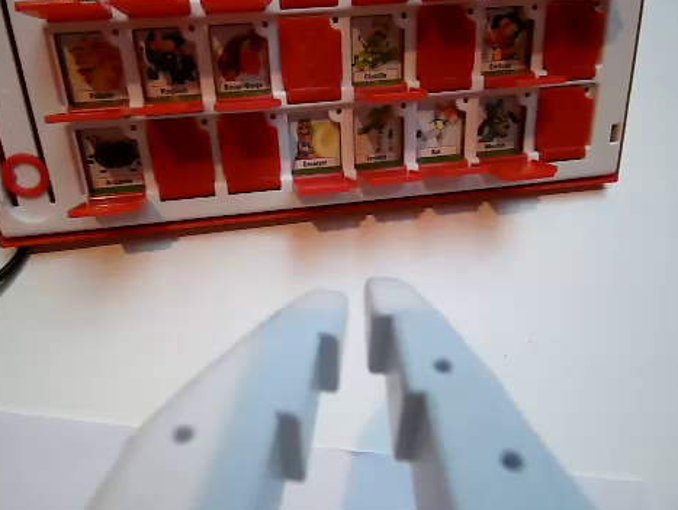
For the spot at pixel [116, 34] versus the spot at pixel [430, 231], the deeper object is the spot at pixel [430, 231].
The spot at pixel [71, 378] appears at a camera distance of eight inches.
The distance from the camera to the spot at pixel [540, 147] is ten inches.
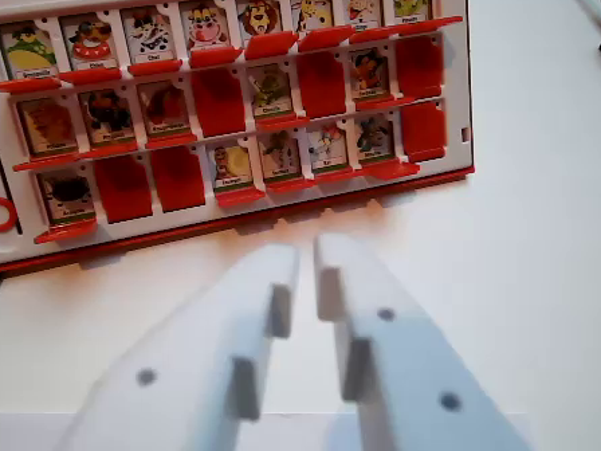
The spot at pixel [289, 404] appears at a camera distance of ten inches.
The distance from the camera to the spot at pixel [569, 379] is ten inches.
